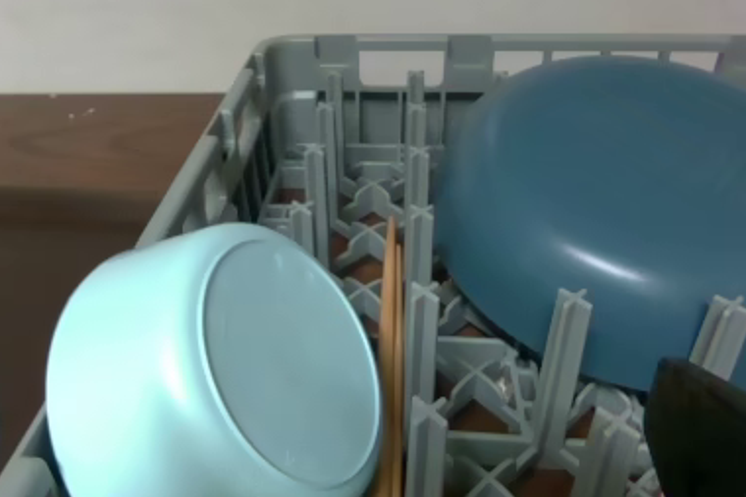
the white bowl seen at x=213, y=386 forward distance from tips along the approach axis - 61 millimetres.
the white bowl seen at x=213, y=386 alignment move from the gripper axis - 29 millimetres to the left; 49 millimetres down.
